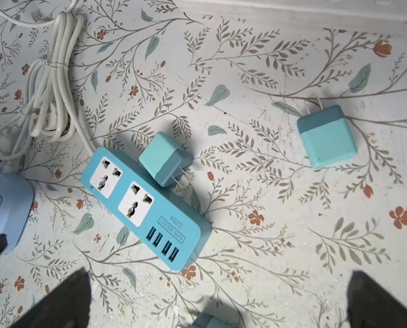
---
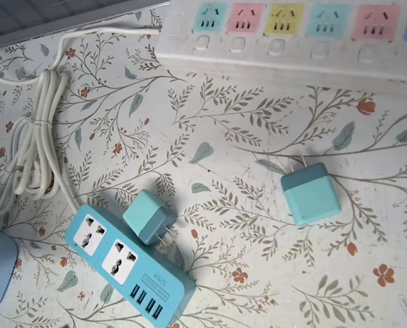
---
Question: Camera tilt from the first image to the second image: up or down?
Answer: Up.

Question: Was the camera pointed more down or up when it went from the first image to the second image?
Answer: Up.

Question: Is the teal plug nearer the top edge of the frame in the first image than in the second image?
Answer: Yes.

